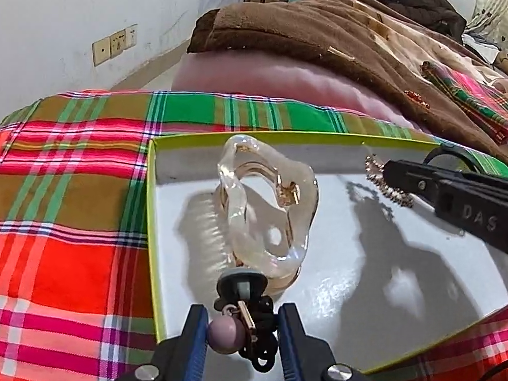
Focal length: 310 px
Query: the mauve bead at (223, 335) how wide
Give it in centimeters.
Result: 1.5cm
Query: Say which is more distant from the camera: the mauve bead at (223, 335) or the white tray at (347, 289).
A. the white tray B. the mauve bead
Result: A
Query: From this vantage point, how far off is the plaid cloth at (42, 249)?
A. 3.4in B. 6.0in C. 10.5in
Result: B
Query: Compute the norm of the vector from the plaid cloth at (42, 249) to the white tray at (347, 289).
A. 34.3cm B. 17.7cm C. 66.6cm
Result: B
